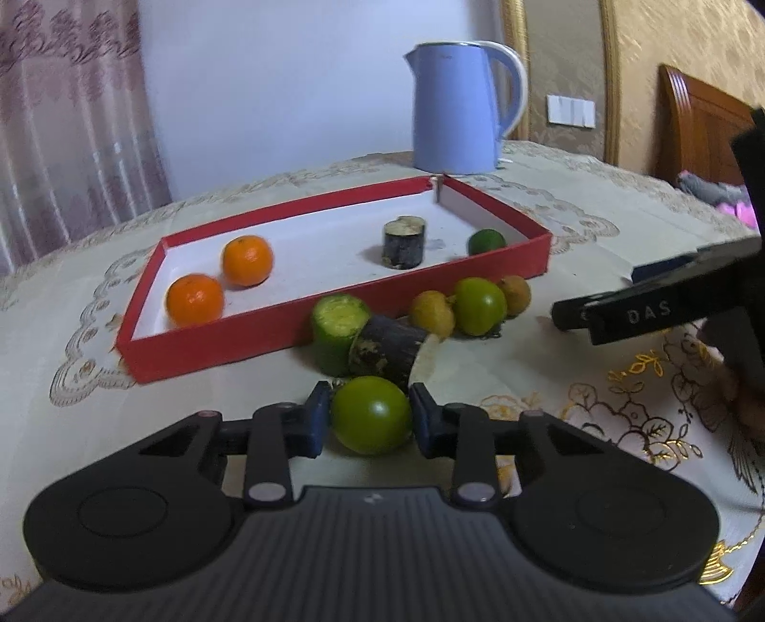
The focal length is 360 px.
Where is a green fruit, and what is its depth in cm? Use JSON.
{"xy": [370, 409], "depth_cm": 12.5}
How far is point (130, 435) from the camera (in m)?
0.156
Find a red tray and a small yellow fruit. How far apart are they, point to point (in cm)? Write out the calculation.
Red tray: pixel (325, 240), depth: about 33.6 cm
Small yellow fruit: pixel (431, 312), depth: about 19.4 cm
Offset in the image plane: about 10.1 cm
Depth offset = 33.6 - 19.4 = 14.2 cm
Straight-line distance = sqrt(offset in the image plane^2 + depth offset^2) = sqrt(10.1^2 + 14.2^2) = 17.4 cm
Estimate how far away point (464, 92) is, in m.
0.478
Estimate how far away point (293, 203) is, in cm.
35.1
